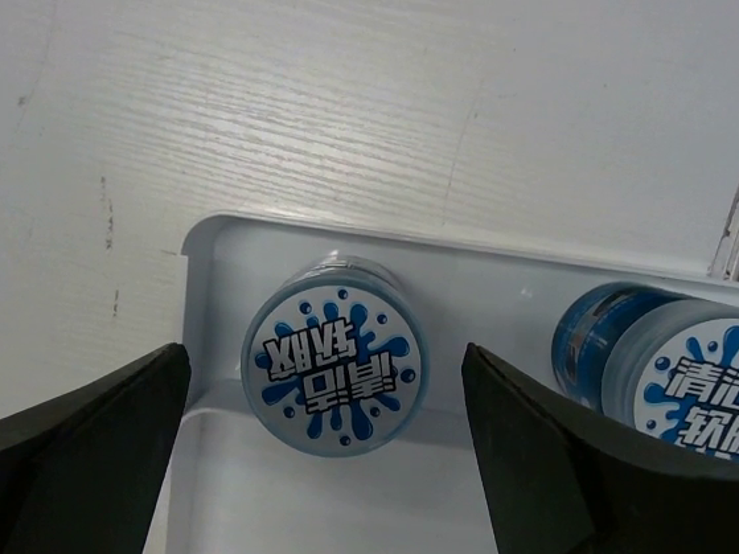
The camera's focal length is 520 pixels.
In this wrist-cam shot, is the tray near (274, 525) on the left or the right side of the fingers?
From what I can see, left.
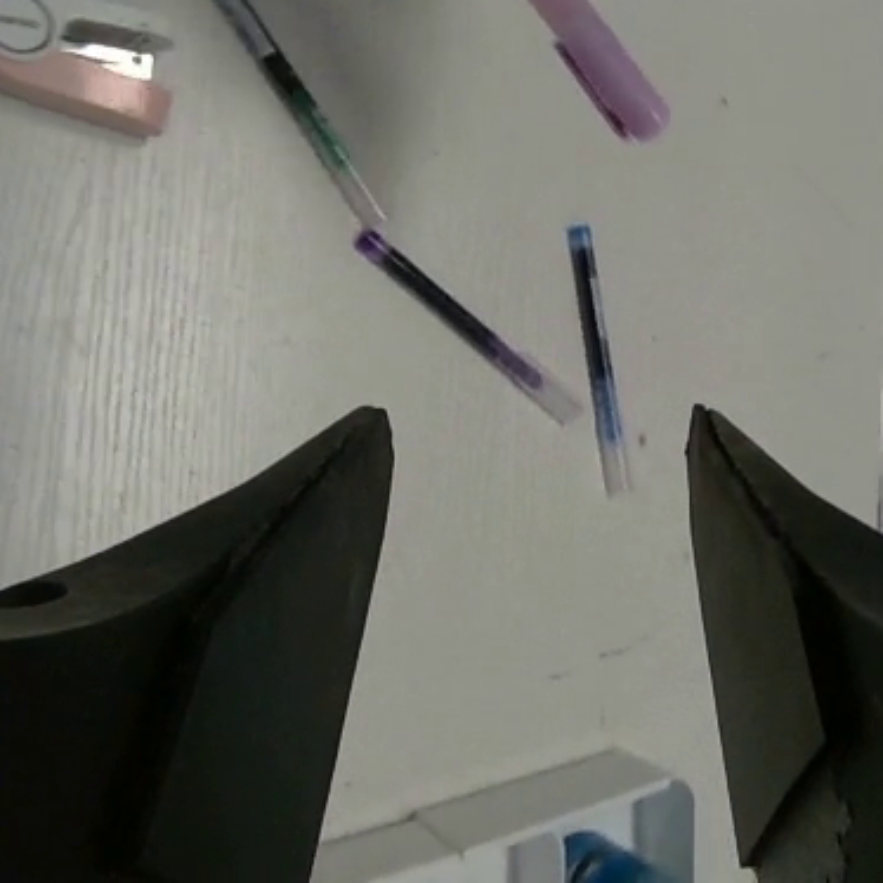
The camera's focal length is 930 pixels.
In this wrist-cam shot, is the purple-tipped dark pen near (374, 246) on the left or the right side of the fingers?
From what I can see, left.
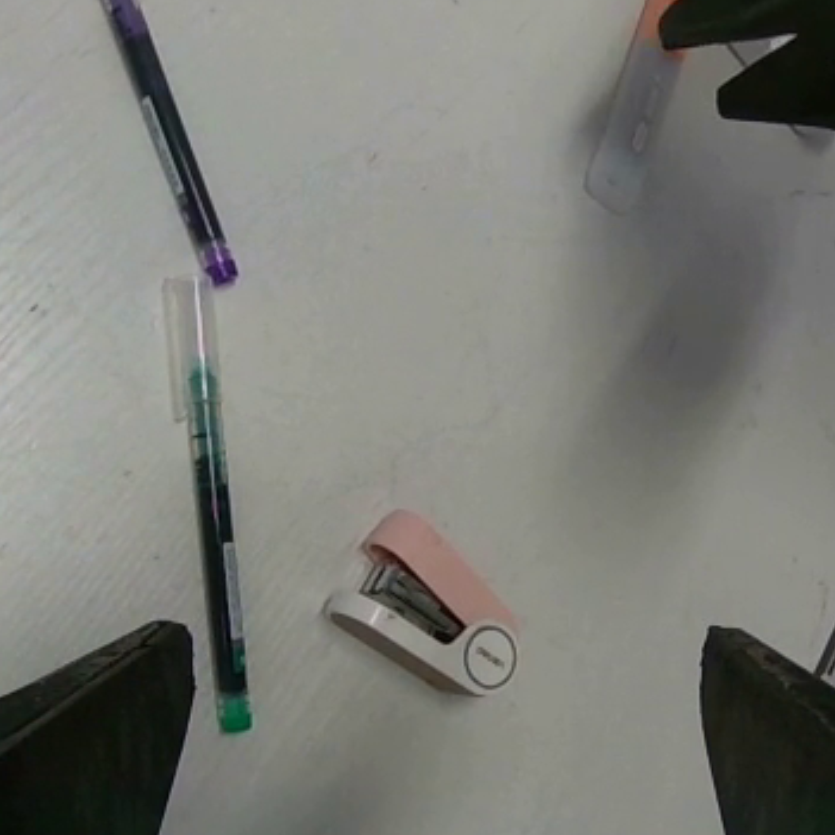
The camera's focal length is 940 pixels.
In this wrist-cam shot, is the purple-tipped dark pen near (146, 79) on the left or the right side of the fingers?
From what I can see, left.
